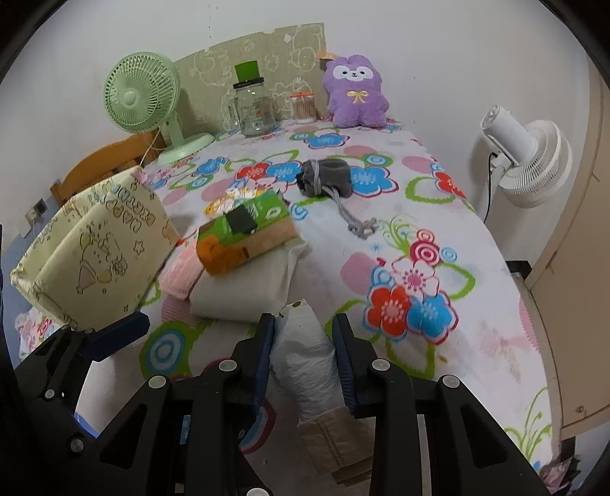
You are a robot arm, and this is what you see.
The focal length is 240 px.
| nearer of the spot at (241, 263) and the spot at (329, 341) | spot at (329, 341) |
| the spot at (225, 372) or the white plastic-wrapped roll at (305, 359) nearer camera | spot at (225, 372) |
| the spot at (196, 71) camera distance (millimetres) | 459 |
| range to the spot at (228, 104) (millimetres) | 543 |
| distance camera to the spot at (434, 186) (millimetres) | 246 |
